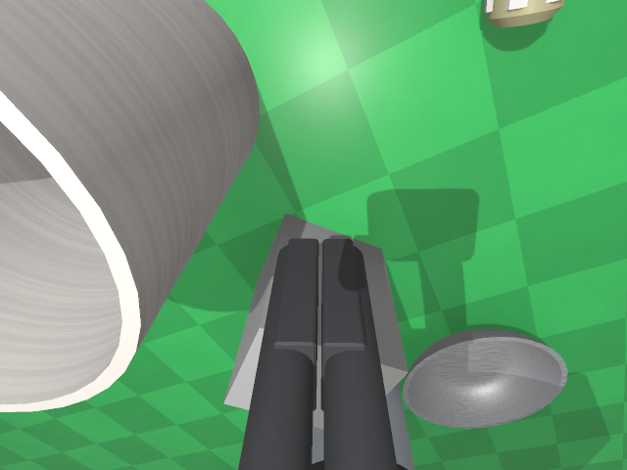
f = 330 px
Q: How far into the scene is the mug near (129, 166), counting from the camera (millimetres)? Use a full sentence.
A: The camera depth at the mug near (129, 166) is 50 millimetres.
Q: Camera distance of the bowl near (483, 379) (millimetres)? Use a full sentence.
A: The image puts the bowl near (483, 379) at a depth of 225 millimetres.
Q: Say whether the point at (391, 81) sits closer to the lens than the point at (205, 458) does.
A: Yes.
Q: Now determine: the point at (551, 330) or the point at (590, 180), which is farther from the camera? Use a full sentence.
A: Between the point at (551, 330) and the point at (590, 180), the greater distance from the camera belongs to the point at (551, 330).
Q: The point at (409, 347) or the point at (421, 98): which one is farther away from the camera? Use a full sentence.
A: In terms of distance to the camera, between the point at (409, 347) and the point at (421, 98) the larger belongs to the point at (409, 347).
